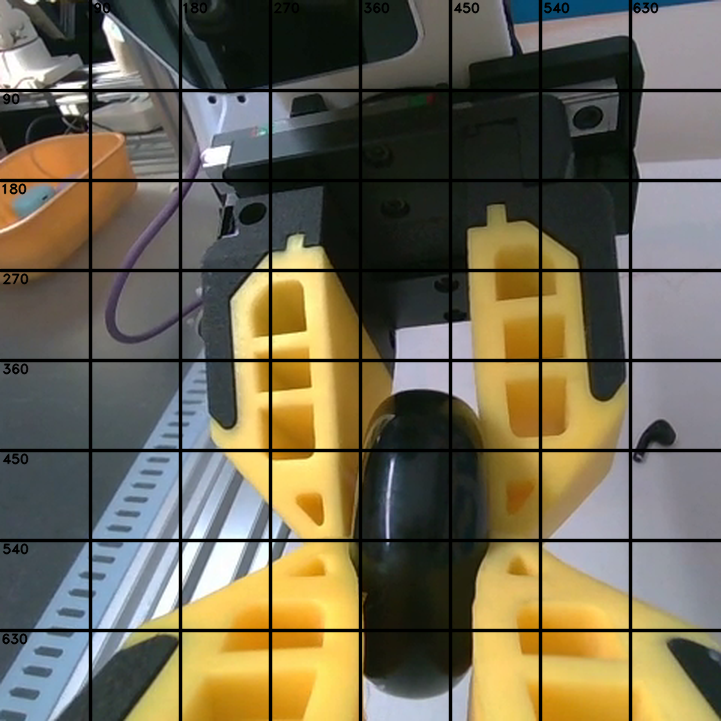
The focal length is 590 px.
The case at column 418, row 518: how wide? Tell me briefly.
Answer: Approximately 0.019 meters.
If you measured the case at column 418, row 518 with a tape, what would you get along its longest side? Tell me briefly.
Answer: Maybe 0.044 meters.
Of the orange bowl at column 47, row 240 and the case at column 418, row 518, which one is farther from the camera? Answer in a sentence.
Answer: The orange bowl is further away.
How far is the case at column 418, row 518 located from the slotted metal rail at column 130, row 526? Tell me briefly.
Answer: approx 0.363 meters
